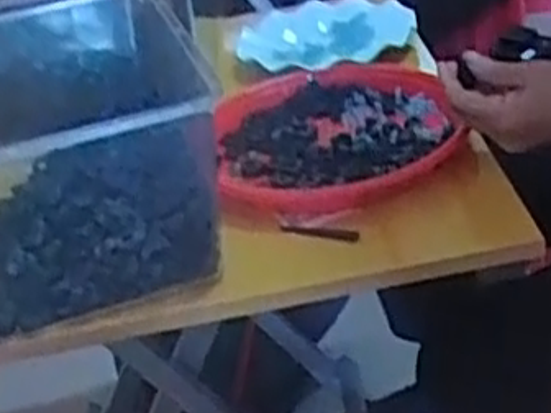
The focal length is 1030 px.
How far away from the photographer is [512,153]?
0.810 meters

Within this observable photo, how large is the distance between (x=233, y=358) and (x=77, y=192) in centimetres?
50.2

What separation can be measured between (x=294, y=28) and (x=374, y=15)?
3.63 inches

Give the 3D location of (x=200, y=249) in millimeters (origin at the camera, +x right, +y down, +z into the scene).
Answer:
(-52, 31, 732)

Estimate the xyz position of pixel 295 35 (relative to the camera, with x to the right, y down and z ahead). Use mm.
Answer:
(23, -189, 1137)

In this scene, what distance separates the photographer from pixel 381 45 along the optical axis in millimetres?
1065

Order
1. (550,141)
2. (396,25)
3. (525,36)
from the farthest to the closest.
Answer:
(525,36) → (396,25) → (550,141)

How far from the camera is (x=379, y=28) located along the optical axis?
1102mm

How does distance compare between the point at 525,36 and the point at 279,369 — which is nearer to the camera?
the point at 279,369

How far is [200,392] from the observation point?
95.2 cm

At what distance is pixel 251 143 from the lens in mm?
916

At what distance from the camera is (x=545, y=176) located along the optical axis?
0.820 meters

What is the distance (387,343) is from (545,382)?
188mm

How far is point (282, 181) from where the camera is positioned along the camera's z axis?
83.7 cm

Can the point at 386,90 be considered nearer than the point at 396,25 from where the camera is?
Yes

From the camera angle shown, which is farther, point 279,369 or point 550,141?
point 279,369

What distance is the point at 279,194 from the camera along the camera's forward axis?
2.622 feet

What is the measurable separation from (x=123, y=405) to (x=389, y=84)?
60.1 cm

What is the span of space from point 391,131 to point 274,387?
527 mm

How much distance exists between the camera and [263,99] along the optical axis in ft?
3.117

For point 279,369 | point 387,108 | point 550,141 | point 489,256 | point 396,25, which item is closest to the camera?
point 489,256

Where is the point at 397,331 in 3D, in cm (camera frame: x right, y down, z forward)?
(13.6, 13.9, 113.8)

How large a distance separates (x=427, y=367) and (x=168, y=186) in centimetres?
49.3
